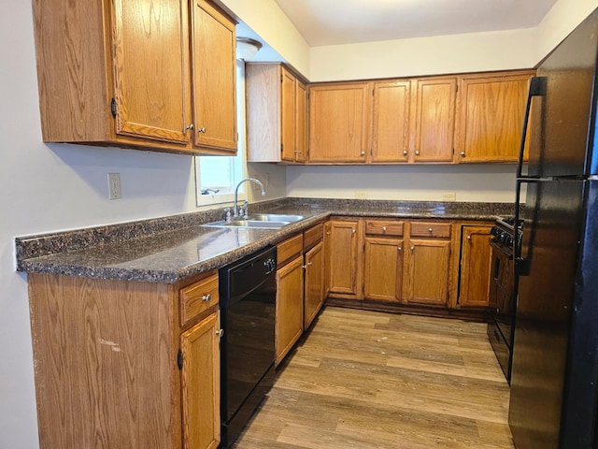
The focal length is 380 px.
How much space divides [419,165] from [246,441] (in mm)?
2925

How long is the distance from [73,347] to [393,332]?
238 centimetres

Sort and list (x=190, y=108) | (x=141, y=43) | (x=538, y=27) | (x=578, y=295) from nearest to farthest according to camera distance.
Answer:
(x=578, y=295), (x=141, y=43), (x=190, y=108), (x=538, y=27)

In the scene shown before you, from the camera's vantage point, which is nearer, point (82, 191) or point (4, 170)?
point (4, 170)

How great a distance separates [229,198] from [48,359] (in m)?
1.68

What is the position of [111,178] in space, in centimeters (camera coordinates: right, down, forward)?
(-85, -21, 173)

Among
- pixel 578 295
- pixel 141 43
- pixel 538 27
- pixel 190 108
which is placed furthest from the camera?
pixel 538 27

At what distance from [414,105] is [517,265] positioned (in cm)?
222

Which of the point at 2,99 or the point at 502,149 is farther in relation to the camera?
the point at 502,149

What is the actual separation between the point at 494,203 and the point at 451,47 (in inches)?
59.0

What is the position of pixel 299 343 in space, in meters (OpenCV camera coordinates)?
(0.00, 0.89, 2.85)

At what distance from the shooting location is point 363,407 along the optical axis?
209 centimetres

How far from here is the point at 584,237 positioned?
1.15 m

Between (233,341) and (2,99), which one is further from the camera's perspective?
(233,341)

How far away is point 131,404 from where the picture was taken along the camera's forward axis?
1.33m

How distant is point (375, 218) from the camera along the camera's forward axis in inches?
137

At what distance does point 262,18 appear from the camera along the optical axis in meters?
2.54

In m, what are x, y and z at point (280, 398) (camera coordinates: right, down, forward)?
(-0.10, 0.99, 2.16)

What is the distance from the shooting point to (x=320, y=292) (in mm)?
3297

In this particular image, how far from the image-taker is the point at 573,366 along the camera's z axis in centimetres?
120

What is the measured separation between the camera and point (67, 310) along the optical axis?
135cm

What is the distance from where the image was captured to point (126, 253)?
4.90 ft

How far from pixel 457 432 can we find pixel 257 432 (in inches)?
38.9
